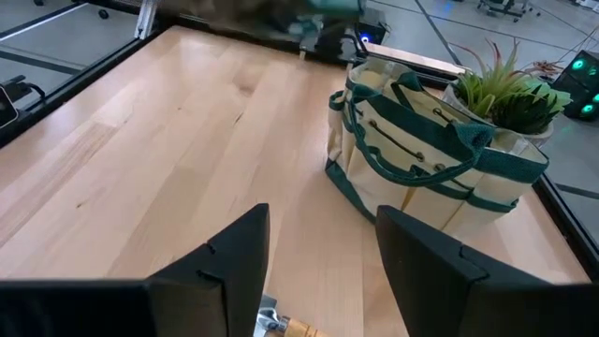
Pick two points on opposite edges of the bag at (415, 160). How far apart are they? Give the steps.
Actual size ≈ 20.3 cm
Endpoints: (329, 108), (503, 213)
Size in the image = √((503 − 329)² + (213 − 108)²) = 203 px
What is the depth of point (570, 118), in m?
2.797
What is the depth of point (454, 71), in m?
0.732
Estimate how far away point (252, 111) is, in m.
0.481
